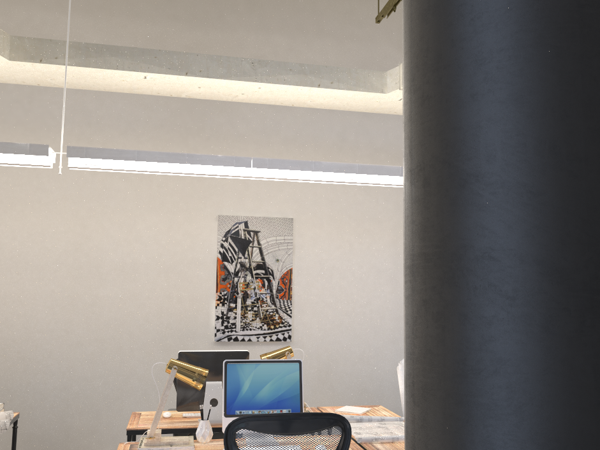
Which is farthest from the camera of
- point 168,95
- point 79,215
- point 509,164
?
point 79,215

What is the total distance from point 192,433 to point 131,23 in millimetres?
3833

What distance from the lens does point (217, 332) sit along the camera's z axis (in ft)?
17.1

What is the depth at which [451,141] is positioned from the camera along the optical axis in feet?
3.69

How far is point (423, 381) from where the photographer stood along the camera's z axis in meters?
1.14

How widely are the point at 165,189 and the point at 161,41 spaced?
1446 mm

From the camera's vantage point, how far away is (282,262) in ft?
17.8

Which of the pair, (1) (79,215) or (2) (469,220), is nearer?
(2) (469,220)

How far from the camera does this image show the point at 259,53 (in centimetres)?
566

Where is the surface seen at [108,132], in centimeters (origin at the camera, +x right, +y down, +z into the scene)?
(-179, -87, 526)

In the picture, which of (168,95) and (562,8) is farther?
(168,95)

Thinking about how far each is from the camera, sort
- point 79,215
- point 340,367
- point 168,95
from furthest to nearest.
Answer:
1. point 340,367
2. point 79,215
3. point 168,95

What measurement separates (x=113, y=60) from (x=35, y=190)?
72.8 inches

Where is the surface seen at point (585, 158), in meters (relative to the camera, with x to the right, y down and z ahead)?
(0.51, -0.12, 1.02)

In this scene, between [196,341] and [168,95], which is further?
[196,341]

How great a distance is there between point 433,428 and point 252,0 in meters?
5.36

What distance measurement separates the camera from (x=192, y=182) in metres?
5.38

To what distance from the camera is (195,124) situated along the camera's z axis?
214 inches

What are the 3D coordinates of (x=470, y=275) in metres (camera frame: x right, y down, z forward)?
(0.32, 0.10, 1.06)

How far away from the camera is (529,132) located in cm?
104

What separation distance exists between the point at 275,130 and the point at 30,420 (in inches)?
136

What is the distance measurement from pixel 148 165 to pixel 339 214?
2.40m

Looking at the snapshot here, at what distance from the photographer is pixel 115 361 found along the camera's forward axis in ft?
16.6
